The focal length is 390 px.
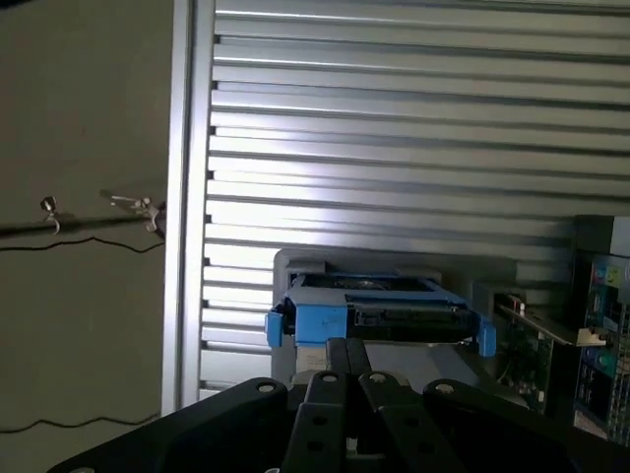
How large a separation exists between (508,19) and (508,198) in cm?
15.6

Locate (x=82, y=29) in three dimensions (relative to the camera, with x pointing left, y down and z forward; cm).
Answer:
(75.1, -68.3, 123.6)

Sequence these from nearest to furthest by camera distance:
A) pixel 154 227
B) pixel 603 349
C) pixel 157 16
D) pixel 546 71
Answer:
1. pixel 603 349
2. pixel 546 71
3. pixel 154 227
4. pixel 157 16

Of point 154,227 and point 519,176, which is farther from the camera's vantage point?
point 154,227

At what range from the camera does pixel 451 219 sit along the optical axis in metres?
0.350

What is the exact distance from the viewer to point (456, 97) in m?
0.342

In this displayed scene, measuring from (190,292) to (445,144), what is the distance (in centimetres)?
27.2

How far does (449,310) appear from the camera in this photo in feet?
0.689

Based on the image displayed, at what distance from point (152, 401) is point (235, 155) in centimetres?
120.2

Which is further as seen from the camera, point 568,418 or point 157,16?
point 157,16

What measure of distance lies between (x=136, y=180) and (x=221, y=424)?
130.5cm

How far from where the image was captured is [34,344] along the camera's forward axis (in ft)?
4.286

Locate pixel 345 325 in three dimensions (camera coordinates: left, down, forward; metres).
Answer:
(-0.015, 0.043, 0.197)

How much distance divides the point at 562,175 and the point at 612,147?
0.049 metres

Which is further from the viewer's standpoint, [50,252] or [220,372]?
[50,252]

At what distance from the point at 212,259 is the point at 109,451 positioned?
0.296 meters

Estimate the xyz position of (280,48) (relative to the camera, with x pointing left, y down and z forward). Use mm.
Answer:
(31, -172, 346)

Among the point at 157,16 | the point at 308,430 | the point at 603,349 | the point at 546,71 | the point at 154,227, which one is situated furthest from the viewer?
the point at 157,16

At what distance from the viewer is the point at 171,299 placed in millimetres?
367

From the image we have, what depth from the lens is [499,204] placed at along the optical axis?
1.140 feet

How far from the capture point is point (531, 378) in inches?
11.25

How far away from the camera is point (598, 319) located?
31.8 centimetres

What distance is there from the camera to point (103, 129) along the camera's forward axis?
125.0 centimetres
